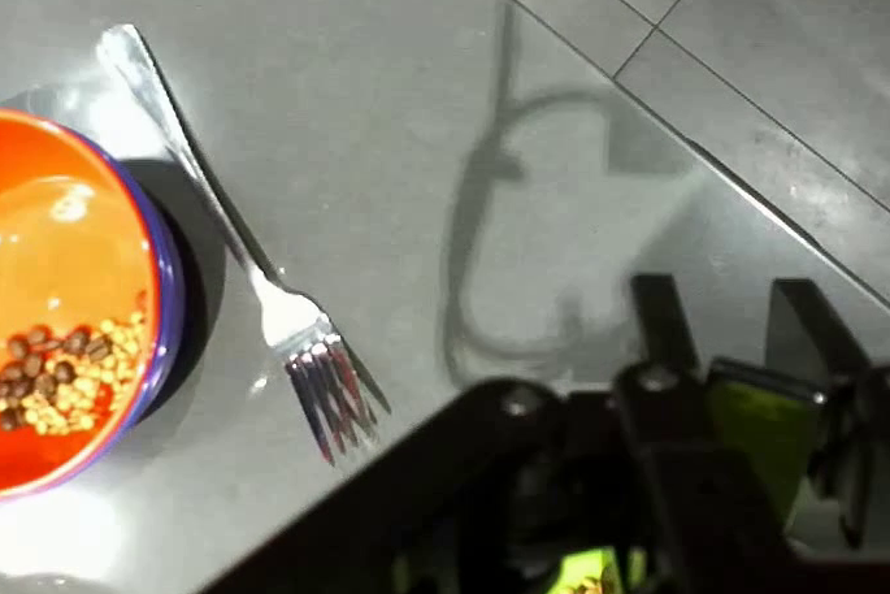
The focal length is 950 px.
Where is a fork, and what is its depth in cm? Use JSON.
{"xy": [334, 389], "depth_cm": 36.5}
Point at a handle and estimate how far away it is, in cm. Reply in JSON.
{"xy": [121, 51], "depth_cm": 39.3}
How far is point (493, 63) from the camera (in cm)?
36.8
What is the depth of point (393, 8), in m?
0.376
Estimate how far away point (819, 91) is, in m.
1.229
